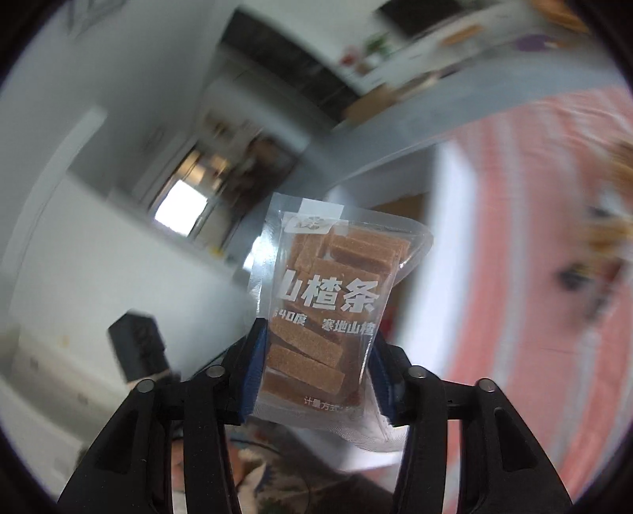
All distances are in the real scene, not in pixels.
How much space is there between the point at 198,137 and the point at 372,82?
10.986 ft

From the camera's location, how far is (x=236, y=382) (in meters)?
0.07

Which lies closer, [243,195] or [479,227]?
[479,227]

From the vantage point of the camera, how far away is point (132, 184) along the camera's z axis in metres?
3.14

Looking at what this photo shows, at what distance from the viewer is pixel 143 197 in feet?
10.81

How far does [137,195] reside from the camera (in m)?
3.24

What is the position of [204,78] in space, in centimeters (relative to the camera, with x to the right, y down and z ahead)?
(-165.5, -279.5, 265.4)

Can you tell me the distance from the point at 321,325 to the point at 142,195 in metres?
4.49

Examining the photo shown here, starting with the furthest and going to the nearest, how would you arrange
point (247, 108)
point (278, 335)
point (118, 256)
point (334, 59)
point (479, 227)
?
point (247, 108), point (334, 59), point (118, 256), point (479, 227), point (278, 335)

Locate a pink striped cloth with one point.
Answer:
(534, 237)

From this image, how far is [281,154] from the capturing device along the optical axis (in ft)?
12.39

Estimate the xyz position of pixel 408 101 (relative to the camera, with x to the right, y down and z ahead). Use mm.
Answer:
(967, -1631, 1946)

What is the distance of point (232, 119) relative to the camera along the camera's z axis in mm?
3475

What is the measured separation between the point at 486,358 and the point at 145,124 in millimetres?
3923

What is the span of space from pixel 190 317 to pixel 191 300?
11.2cm

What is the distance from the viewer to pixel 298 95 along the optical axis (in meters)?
2.83

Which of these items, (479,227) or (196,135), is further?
(196,135)

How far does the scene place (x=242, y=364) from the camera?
0.257ft
